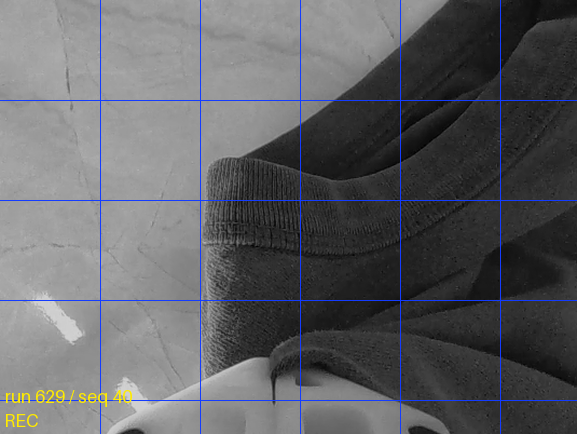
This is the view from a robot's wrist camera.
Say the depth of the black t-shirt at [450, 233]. 151 mm.
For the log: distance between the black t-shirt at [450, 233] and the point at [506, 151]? 37 mm.
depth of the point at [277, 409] 68 mm.
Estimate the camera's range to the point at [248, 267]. 114 mm.
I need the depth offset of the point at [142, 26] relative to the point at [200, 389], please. 102 mm.
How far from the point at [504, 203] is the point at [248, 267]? 102 mm.
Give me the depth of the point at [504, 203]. 158 mm.
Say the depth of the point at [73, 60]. 174 mm.
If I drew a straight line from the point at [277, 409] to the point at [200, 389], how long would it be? 16 mm.
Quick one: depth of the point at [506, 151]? 155 mm.
